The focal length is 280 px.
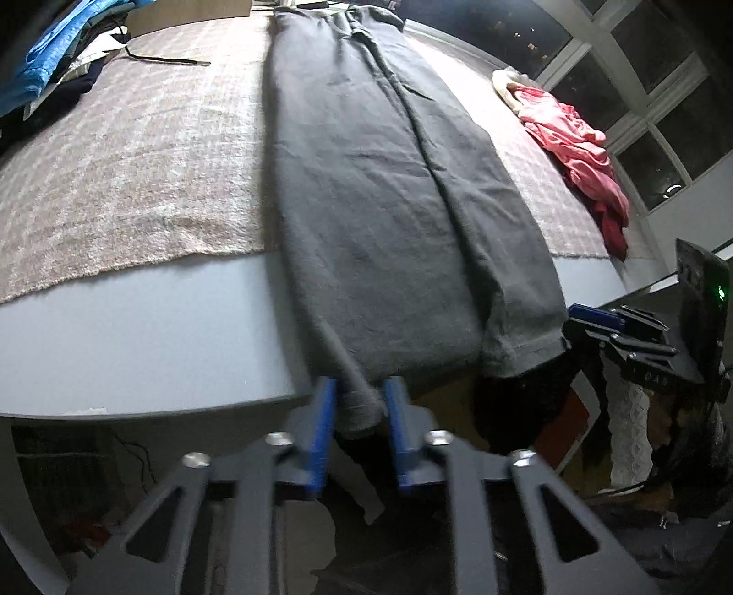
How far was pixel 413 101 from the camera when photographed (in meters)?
0.222

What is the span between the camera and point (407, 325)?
5.57 inches

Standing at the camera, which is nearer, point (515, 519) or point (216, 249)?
point (515, 519)

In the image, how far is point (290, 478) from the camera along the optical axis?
63 mm

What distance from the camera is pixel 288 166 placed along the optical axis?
15.0 cm

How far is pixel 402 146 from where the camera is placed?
190 mm

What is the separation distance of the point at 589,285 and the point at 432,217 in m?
0.230

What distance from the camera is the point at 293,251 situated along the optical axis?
13.4 centimetres

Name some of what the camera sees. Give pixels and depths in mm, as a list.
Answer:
- pale woven blanket (137, 174): 124 mm
- grey table (137, 329): 105 mm

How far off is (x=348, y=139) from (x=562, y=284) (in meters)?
0.229

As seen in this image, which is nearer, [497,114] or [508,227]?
[508,227]

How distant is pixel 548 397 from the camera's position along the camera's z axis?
23.50 inches

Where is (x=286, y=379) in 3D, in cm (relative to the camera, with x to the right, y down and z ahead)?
(-3.4, 3.3, 12.0)

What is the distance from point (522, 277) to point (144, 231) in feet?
0.797

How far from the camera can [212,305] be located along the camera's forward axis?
122 millimetres

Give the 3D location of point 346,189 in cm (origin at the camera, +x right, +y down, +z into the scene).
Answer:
(-1.0, -6.9, 15.8)

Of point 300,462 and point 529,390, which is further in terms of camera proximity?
point 529,390

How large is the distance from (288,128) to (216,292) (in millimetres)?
125
